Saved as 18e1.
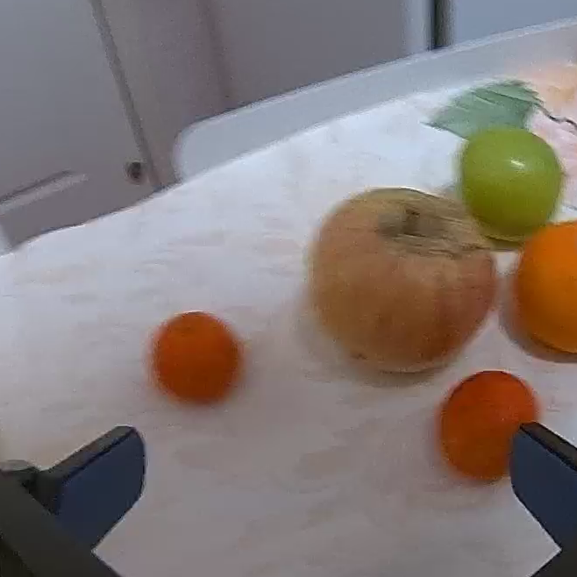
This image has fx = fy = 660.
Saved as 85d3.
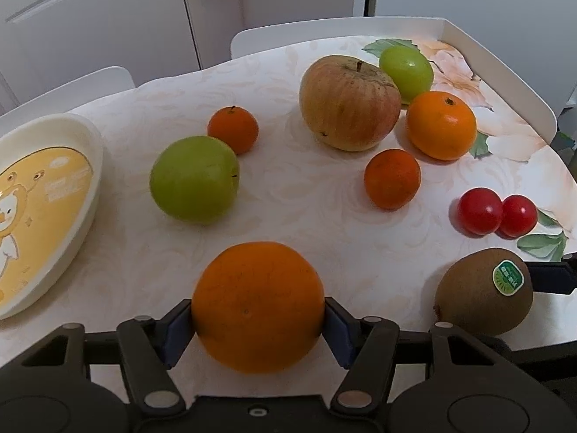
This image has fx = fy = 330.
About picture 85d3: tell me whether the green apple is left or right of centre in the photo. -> left
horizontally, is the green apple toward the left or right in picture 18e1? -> right
